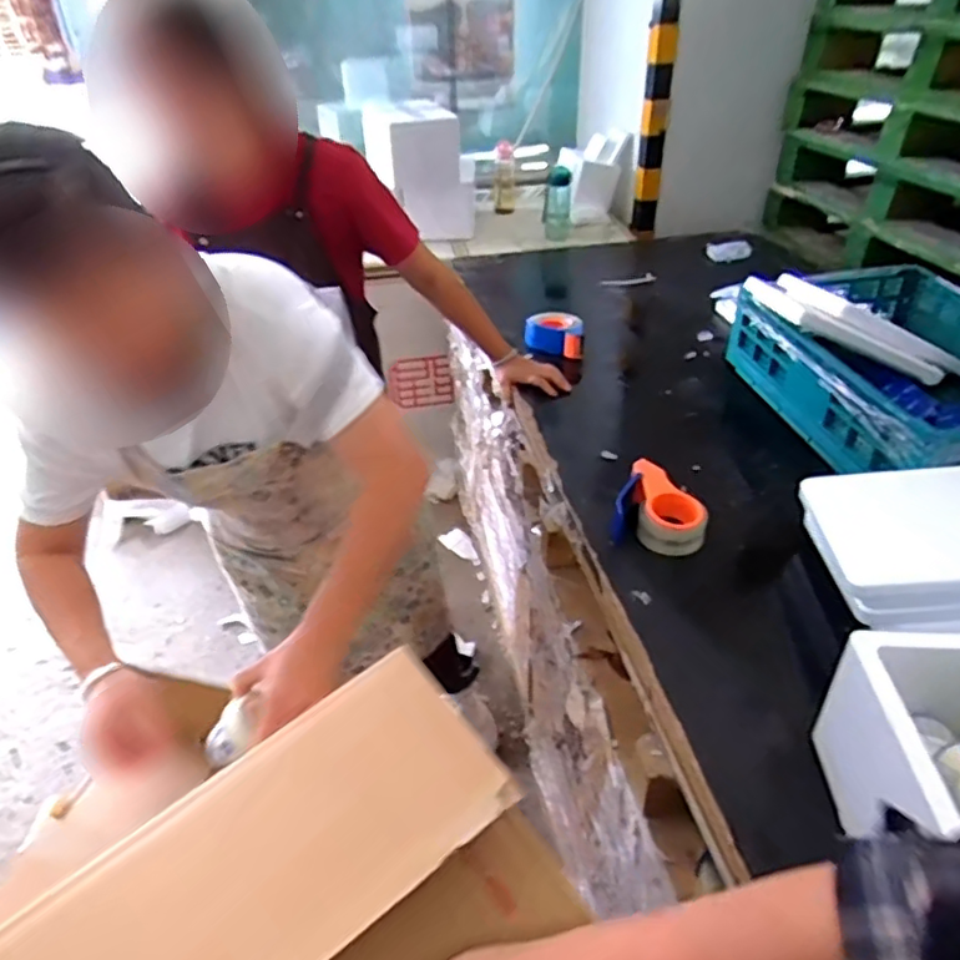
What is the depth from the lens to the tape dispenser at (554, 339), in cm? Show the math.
Edge pixels: (524, 336), (584, 336)
Real size across the view ~ 13.3 cm
Size in the image = 584 - 524 = 60 px
Focal length ~ 710 px
Distance = focal length * real size / size in the image = 710 * 13.3 / 60 = 157.4 cm
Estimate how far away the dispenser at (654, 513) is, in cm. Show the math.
Edge pixels: (616, 498), (708, 524)
Real size across the view ~ 14.5 cm
Size in the image = sqrt((708 - 616)**2 + (524 - 498)**2) = 96 px
Distance = focal length * real size / size in the image = 710 * 14.5 / 96 = 107.2 cm
